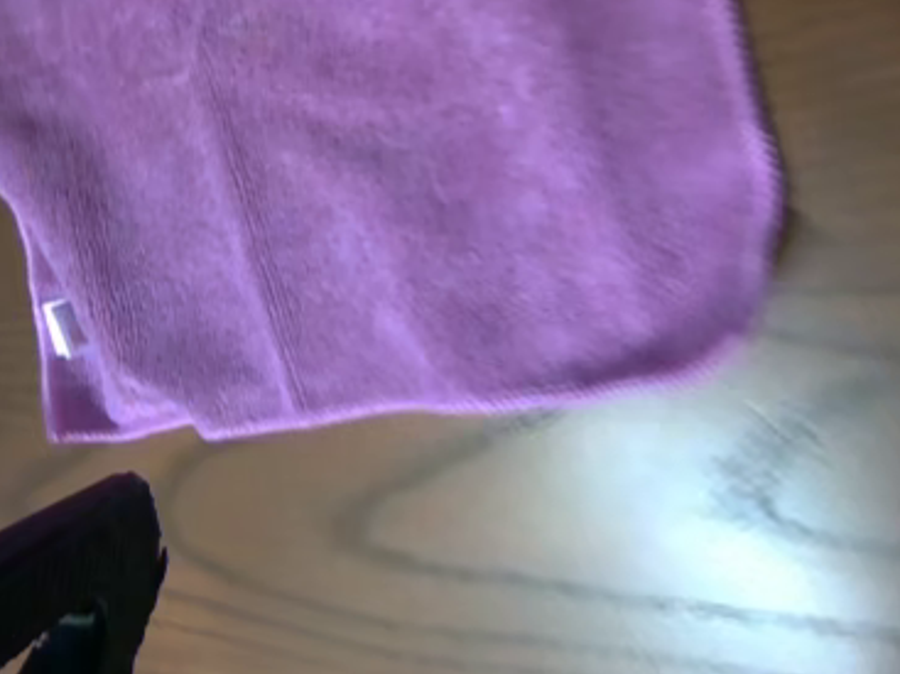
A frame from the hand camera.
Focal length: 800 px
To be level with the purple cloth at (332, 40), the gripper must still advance 16.4 cm.
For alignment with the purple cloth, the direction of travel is left.
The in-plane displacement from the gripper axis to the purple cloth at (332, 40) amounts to 6.0 cm to the left and 3.0 cm up.
